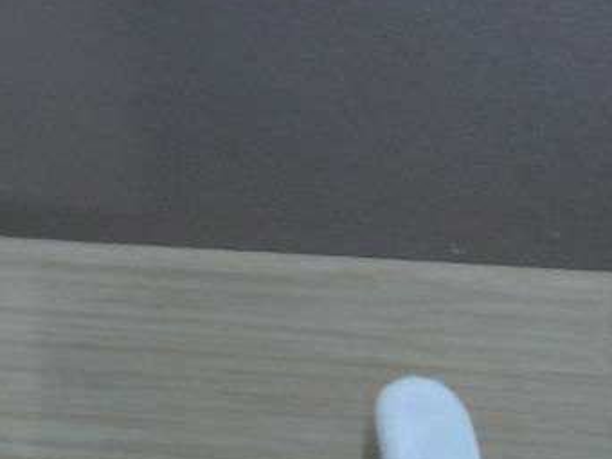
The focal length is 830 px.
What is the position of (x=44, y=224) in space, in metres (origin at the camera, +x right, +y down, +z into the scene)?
(-0.057, -0.001, 0.190)

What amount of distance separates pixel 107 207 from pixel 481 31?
89 mm

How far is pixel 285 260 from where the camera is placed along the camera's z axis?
16.5 cm

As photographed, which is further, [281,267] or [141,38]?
[141,38]

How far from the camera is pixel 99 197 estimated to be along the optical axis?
188 millimetres

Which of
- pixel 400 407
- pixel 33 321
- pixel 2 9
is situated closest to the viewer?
pixel 400 407

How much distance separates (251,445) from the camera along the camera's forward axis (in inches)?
6.48

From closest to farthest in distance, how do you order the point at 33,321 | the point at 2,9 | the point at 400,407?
the point at 400,407
the point at 33,321
the point at 2,9

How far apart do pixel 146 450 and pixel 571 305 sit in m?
0.089

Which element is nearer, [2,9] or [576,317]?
[576,317]

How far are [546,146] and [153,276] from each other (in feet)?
0.277

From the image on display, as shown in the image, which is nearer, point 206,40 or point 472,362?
point 472,362

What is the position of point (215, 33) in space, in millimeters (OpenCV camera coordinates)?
(-19, -42, 184)

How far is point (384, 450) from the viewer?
0.152m

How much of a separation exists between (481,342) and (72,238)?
0.092 metres

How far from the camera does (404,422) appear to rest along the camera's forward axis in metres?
0.150

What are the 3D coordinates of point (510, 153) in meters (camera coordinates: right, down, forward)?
(0.043, -0.016, 0.173)

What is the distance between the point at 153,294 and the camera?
16.8 cm

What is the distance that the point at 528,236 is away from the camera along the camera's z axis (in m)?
0.172

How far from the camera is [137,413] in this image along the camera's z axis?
0.168m

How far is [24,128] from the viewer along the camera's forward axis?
191 mm

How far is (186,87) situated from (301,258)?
4.8 centimetres

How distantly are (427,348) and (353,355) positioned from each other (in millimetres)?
15
